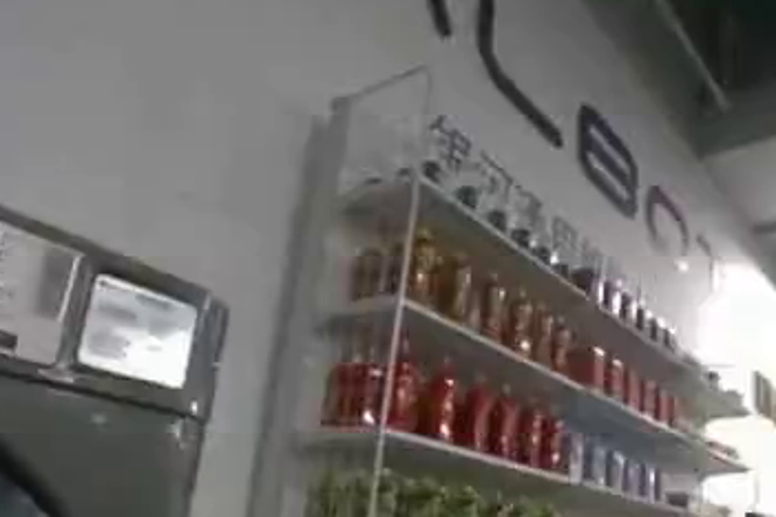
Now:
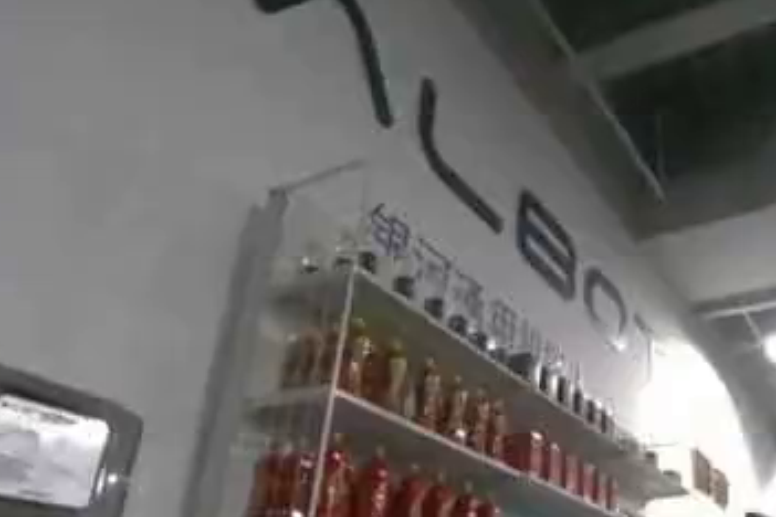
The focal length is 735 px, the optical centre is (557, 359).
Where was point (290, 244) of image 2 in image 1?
[354, 155]
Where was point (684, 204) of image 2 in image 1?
[750, 118]
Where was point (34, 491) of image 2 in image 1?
[133, 368]
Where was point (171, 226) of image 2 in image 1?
[238, 138]
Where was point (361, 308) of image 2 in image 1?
[426, 218]
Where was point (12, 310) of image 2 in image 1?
[94, 220]
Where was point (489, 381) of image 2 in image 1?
[552, 295]
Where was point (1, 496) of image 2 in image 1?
[104, 370]
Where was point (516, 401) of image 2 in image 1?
[579, 316]
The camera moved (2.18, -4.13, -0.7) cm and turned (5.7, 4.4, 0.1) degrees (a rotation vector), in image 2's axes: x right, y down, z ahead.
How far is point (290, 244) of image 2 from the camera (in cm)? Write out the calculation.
In image 1: (354, 155)
Lens distortion: small
Corrected for the turn = (354, 155) rotated by (-5.7, -4.4, -0.1) degrees = (297, 228)
Shift in y = 228 - 244 = -16 px
Pixels from centre = 228 - 359 = -131 px
Depth = (focal length × move down - pixels from centre × move ahead) / shift = (735 × (-4.13) - (-131) × (-0.7)) / (-16) = (-3035.55 - 91.7) / (-16) = -3127.25 / (-16) = 195.5 cm
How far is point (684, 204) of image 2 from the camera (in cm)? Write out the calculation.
In image 1: (750, 118)
Lens distortion: small
Corrected for the turn = (750, 118) rotated by (-5.7, -4.4, -0.1) degrees = (686, 200)
Shift in y = 200 - 204 = -4 px, too small to triangulate
Estimated depth ≈ 507.3 cm
